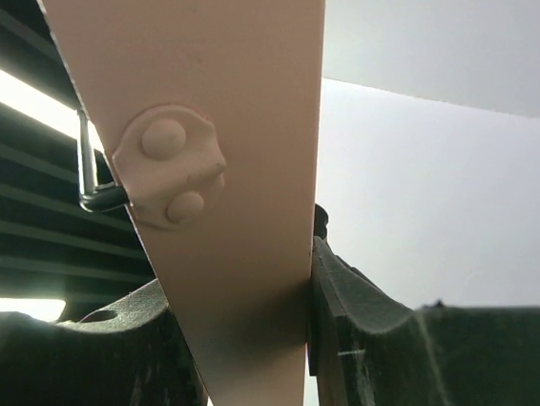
So how far is the spot at <505, 163> from the spot at <379, 218>, in inches?
Roughly 9.7 inches in a straight line.
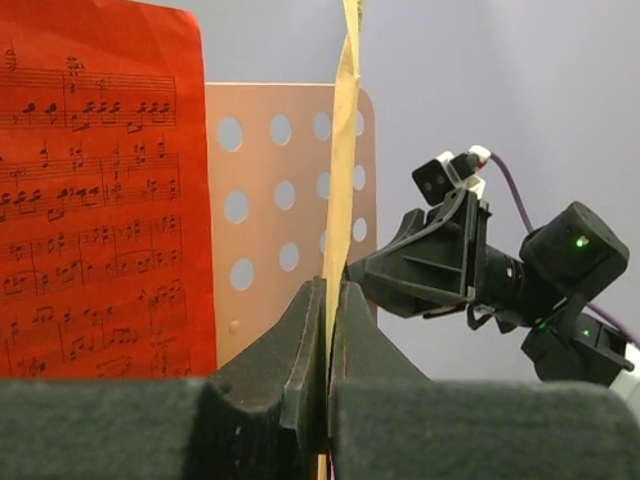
So how far is the spot at <48, 45> from the spot at <286, 88>, in inches?
Roughly 5.9 inches in a straight line.
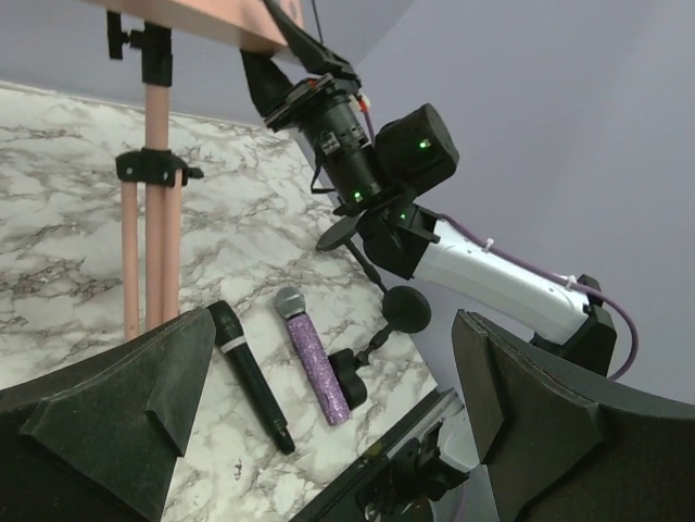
So how far is the spot at <514, 168> from the spot at <644, 176>, in inches?
Roughly 8.5 inches in a straight line.
